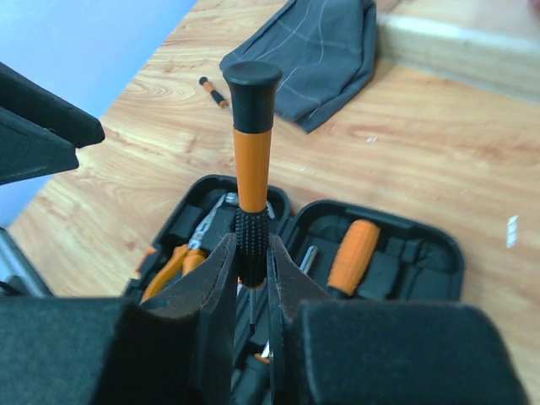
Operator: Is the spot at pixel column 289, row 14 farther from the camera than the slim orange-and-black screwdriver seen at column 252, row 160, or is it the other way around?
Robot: spot at pixel column 289, row 14
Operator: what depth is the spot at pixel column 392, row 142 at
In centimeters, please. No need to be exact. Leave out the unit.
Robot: 34
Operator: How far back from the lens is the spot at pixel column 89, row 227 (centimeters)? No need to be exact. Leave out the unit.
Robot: 50
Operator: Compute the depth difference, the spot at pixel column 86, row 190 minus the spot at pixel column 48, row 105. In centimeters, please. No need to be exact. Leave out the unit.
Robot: 38
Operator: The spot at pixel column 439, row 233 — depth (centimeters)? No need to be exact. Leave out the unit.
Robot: 24
